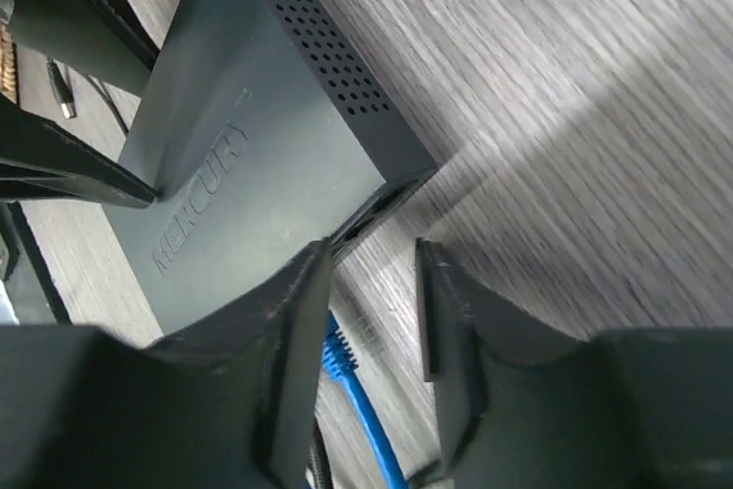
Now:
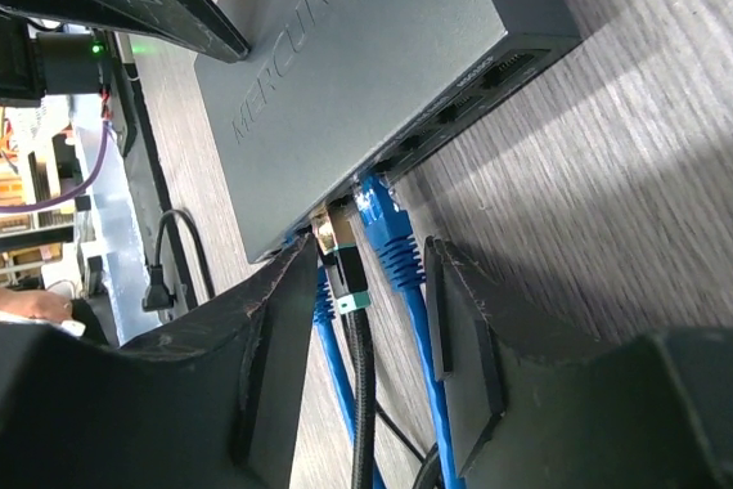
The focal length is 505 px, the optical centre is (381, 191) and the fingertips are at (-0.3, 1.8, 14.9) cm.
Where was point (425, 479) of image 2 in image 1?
out of view
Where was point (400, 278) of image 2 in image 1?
[337, 368]
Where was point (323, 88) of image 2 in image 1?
[240, 221]
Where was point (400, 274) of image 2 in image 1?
[336, 365]
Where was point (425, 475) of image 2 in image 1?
out of view
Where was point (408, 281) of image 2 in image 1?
[344, 367]
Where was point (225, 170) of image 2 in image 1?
[147, 294]
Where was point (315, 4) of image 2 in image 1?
[224, 156]
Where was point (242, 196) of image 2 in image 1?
[168, 314]
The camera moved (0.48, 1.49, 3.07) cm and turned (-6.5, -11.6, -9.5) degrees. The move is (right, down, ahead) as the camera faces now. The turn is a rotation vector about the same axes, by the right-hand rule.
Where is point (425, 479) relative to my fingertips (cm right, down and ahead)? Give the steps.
In image 1: out of view, so can't triangulate
Depth ≈ 16.1 cm
Right of the camera = (x - centre x) · depth / focal length = (425 - 381) · 16.1 / 505 = 1.4 cm
Down from the camera = (y - centre y) · depth / focal length = (479 - 191) · 16.1 / 505 = 9.2 cm
From the fingertips = (right, down, depth) - fingertips = (1.4, 9.2, 16.1) - (-0.3, 1.8, 14.9) = (1.7, 7.4, 1.2) cm
Between the fingers? no
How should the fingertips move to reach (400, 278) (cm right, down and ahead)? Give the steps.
In image 1: (337, 368)
Lens distortion: small
Without the rotation = (337, 368) rotated by (6.5, 11.6, 9.5) degrees = (416, 305)
Parallax in y = 305 - 278 = 27 px
Pixels from centre = 305 - 191 = 114 px
Depth = (focal length · move down - pixels from centre · move ahead) / parallax = (505 · 1.49 - 114 · 3.07) / 27 = (752.45 - 349.98) / 27 = 402.47 / 27 = 14.9 cm
Right of the camera = (x - centre x) · depth / focal length = (400 - 381) · 14.9 / 505 = 0.6 cm
Down from the camera = (y - centre y) · depth / focal length = (278 - 191) · 14.9 / 505 = 2.6 cm
From the fingertips = (right, down, depth) - fingertips = (0.6, 2.6, 14.9) - (-0.3, 1.8, 14.9) = (0.9, 0.8, 0.0) cm
Between the fingers? yes
